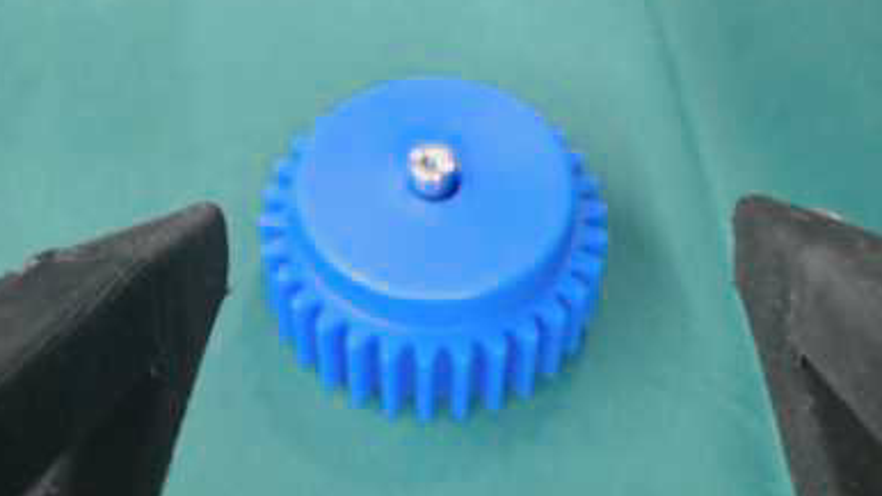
- Width of the gear please.
1) 12 millimetres 2) 45 millimetres 3) 23 millimetres 4) 90 millimetres
- 4
